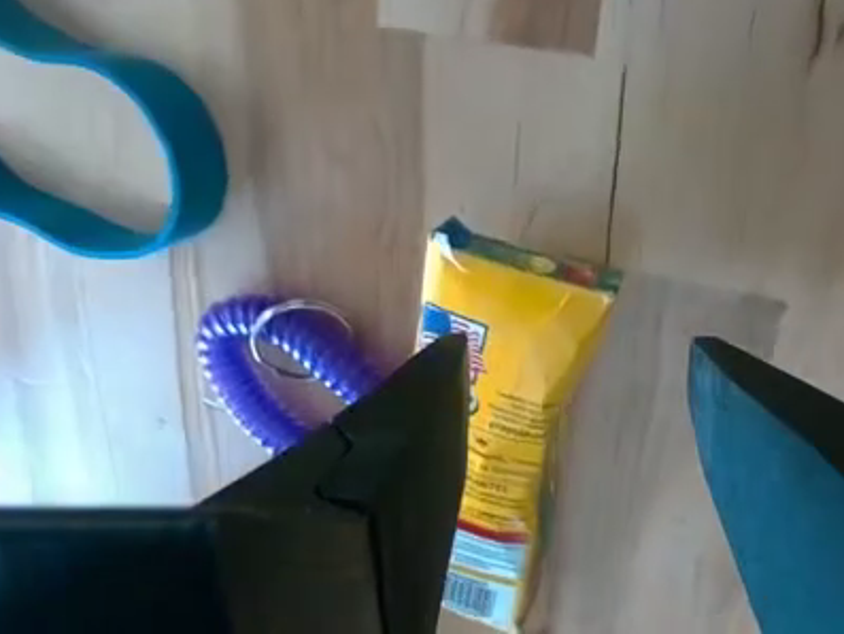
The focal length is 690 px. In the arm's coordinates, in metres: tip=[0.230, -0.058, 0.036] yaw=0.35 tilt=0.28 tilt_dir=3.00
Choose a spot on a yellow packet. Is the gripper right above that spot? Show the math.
Yellow packet: pixel (524, 301)
Where the gripper would land: (590, 344)
Gap right in the picture ≈ -0.012 m
Gap up in the picture ≈ 0.009 m
Picture right, in the arm's axes = (cos(yaw), sin(yaw)) = (cos(0.35), sin(0.35)) = (0.939, 0.343)
Picture up, in the arm's axes = (-sin(yaw), cos(yaw)) = (-0.343, 0.939)
Move = gap right × picture right + gap up × picture up = -0.012 × (0.939, 0.343) + 0.009 × (-0.343, 0.939) = (-0.014, 0.004) m
Target = tip + move = (0.230, -0.058) + (-0.014, 0.004) = (0.216, -0.054) m
Distance to move = √((-0.014)² + 0.004²) = 0.015 m
Lined up (within 0.02 m)? 0.015 < 0.02, so yes
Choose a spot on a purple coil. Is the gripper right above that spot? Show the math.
Purple coil: pixel (302, 332)
Where the gripper would land: (590, 344)
Gap right in the picture ≈ -0.067 m
Gap up in the picture ≈ -0.008 m
Picture right, in the arm's axes = (cos(yaw), sin(yaw)) = (cos(0.35), sin(0.35)) = (0.939, 0.343)
Picture up, in the arm's axes = (-sin(yaw), cos(yaw)) = (-0.343, 0.939)
Move = gap right × picture right + gap up × picture up = -0.067 × (0.939, 0.343) + (-0.008) × (-0.343, 0.939) = (-0.060, -0.030) m
Target = tip + move = (0.230, -0.058) + (-0.060, -0.030) = (0.170, -0.088) m
Distance to move = √((-0.060)² + (-0.030)²) = 0.067 m
Lined up (within 0.02 m)? 0.067 ≥ 0.02, so no
